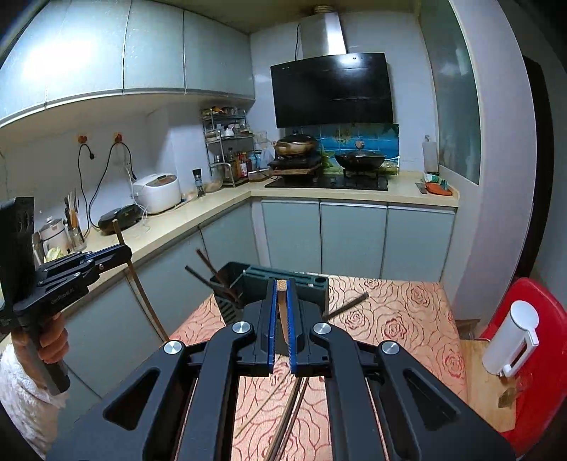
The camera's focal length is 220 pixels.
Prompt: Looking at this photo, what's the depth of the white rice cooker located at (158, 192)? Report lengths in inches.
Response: That's 41.1 inches.

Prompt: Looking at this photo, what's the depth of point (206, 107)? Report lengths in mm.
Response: 1322 millimetres or so.

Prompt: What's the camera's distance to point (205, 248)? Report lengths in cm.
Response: Point (205, 248) sits about 102.7 centimetres away.

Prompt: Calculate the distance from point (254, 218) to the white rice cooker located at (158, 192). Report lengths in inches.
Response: They're about 24.6 inches apart.

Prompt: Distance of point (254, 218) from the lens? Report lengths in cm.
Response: It's about 139.8 centimetres away.

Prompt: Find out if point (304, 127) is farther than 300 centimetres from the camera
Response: nope

